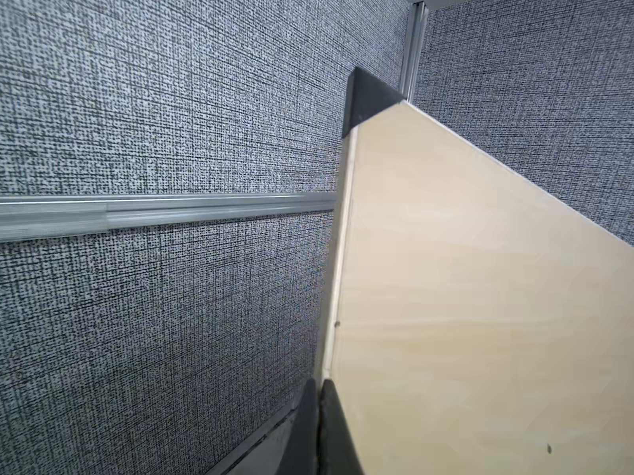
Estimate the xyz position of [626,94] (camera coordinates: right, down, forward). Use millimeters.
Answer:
(577, -252, 504)

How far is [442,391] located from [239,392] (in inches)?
19.52

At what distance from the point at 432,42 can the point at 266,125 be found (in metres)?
0.54

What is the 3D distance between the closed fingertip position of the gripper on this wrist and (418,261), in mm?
74

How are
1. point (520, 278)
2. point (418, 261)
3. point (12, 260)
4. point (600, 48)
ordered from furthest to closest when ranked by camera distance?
point (600, 48)
point (12, 260)
point (520, 278)
point (418, 261)

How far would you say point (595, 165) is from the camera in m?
0.54

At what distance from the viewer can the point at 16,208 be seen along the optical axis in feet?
0.77

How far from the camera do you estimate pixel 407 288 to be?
128mm

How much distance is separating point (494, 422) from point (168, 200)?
14.72 inches

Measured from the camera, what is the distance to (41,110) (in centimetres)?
24.7

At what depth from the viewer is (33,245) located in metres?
0.26

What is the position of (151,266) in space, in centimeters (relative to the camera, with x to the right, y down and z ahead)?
(-22.3, 3.8, 35.4)

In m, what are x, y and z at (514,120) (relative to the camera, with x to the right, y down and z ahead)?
(0.448, -0.249, 0.612)

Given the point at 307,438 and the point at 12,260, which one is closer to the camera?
the point at 307,438

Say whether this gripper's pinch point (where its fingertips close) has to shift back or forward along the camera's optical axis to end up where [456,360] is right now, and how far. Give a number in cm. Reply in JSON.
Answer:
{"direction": "forward", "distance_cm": 4.8}

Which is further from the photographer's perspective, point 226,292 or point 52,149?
point 226,292

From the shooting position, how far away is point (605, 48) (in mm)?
510

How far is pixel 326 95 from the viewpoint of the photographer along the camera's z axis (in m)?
0.53

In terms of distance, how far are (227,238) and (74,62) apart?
0.26 m

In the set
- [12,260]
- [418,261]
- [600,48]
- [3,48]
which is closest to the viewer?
[418,261]

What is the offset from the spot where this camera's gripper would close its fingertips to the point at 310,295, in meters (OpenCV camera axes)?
(-0.015, 0.081, 0.555)

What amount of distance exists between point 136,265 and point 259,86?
29.8cm

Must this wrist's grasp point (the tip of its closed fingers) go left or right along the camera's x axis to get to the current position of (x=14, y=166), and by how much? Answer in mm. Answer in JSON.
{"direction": "left", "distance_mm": 276}

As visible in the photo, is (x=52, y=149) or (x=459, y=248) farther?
(x=52, y=149)

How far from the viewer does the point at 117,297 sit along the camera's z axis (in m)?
0.33

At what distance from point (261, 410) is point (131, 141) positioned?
55.2cm

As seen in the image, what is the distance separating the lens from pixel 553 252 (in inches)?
6.59
